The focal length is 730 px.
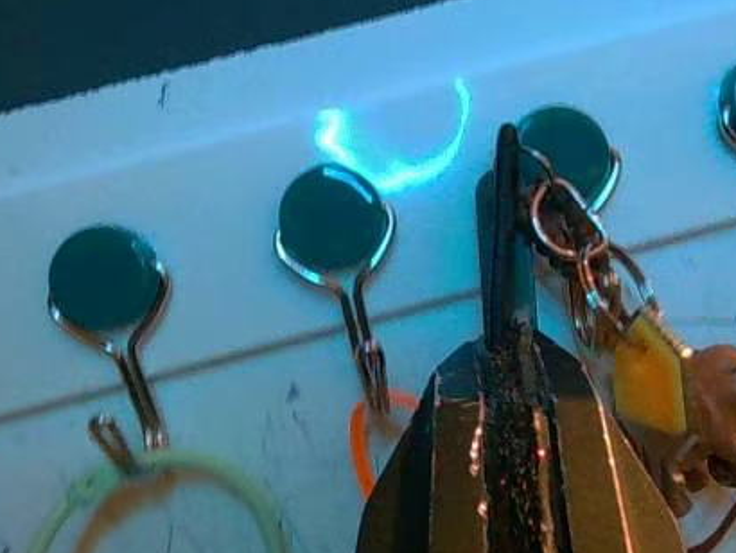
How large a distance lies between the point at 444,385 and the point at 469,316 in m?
0.045

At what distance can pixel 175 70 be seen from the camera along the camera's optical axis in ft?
0.470

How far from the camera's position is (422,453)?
8.3 centimetres

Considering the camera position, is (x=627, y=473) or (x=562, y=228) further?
(x=562, y=228)

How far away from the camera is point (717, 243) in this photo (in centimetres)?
13.4

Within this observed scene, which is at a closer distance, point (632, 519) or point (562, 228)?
point (632, 519)

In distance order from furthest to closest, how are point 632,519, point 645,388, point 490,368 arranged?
point 645,388
point 490,368
point 632,519

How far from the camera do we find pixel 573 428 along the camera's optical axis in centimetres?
8.4

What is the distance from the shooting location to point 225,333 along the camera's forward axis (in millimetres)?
137

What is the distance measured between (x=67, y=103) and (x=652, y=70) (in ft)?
0.375

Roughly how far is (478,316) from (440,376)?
4.3cm

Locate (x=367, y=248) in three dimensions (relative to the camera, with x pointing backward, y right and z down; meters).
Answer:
(-0.135, 0.000, -0.005)

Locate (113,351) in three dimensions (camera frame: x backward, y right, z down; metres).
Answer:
(-0.138, -0.047, 0.014)

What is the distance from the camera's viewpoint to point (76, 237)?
0.455 ft

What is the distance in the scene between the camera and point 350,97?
0.458 ft

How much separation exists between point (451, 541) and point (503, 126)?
0.079 meters

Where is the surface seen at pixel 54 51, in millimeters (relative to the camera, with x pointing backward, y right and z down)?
(-146, -63, -45)

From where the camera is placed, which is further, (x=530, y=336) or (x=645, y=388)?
(x=645, y=388)

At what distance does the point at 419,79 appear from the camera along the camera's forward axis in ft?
0.457

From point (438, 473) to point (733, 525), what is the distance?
3.20 inches

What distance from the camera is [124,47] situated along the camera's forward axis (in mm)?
145

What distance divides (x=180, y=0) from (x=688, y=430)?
0.124 m

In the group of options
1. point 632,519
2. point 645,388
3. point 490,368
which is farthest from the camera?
point 645,388
